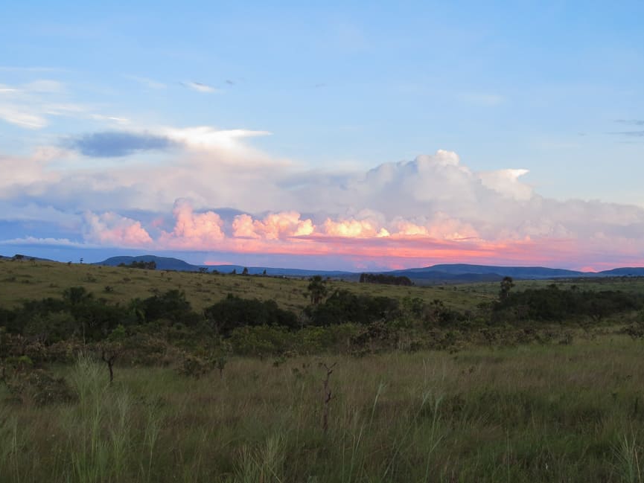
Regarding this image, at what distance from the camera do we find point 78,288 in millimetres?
35036

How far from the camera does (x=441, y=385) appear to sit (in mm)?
6332

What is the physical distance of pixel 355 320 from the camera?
3565 cm

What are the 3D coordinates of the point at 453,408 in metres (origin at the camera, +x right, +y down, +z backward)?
(1.48, 1.89, -6.04)

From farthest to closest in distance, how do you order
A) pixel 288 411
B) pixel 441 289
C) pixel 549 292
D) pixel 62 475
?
1. pixel 441 289
2. pixel 549 292
3. pixel 288 411
4. pixel 62 475

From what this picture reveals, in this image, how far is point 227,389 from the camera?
782 cm

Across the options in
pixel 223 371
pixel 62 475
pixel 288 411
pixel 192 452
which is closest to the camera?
pixel 62 475

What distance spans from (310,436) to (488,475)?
59.5 inches

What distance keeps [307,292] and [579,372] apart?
46596 millimetres

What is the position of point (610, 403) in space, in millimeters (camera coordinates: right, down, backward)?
(3180, 1788, -5799)

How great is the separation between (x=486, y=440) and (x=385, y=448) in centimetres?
102

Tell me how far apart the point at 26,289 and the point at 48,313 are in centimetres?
1715

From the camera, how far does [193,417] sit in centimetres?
566

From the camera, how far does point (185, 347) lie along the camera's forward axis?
1548 centimetres

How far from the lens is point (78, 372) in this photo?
6.00 m

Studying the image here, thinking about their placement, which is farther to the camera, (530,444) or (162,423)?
(162,423)

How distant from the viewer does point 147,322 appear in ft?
92.7

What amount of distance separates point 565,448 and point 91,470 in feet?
11.9

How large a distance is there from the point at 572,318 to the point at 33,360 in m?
34.4

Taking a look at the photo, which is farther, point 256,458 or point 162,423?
point 162,423

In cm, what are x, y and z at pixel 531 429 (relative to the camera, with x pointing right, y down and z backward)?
(204, 183, -518)

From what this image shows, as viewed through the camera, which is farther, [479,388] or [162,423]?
[479,388]

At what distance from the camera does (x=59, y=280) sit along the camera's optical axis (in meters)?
44.5
